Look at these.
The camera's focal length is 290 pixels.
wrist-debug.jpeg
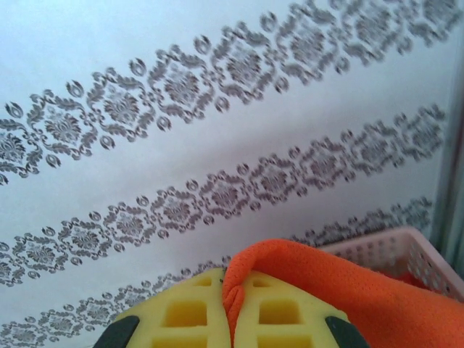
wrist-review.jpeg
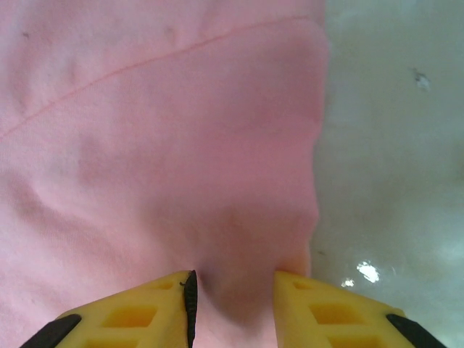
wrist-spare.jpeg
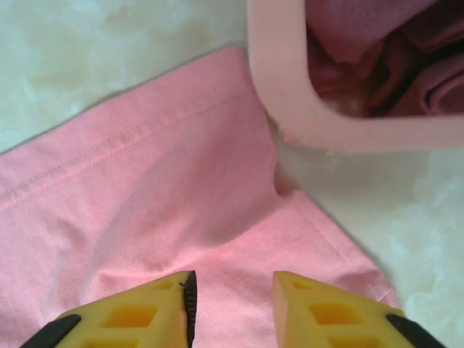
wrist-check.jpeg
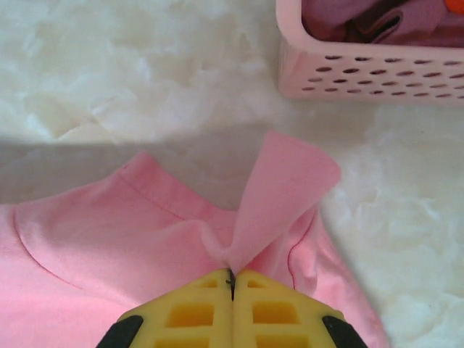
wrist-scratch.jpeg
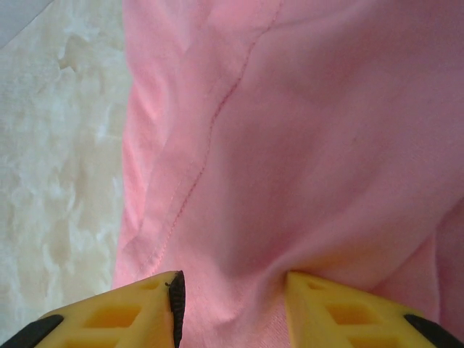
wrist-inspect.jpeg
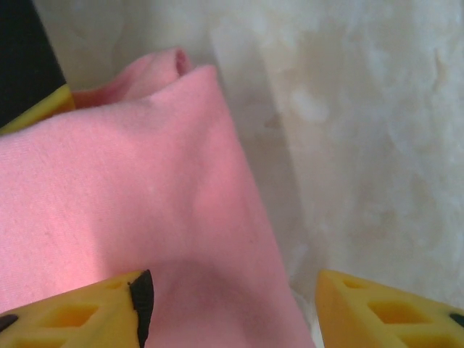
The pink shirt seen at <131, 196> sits 13 centimetres from the camera.
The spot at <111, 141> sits 12 centimetres from the camera.
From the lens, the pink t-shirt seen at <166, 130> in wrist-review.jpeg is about 10 centimetres away.
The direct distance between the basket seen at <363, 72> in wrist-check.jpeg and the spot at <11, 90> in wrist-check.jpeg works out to 23 centimetres.
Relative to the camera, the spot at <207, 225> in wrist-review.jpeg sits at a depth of 10 centimetres.
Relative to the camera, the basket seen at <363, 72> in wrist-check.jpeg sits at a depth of 15 centimetres.
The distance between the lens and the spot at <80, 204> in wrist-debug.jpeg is 31 centimetres.
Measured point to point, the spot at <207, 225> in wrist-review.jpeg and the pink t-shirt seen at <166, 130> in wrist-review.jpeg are 3 centimetres apart.
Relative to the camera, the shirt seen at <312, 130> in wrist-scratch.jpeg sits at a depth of 9 centimetres.
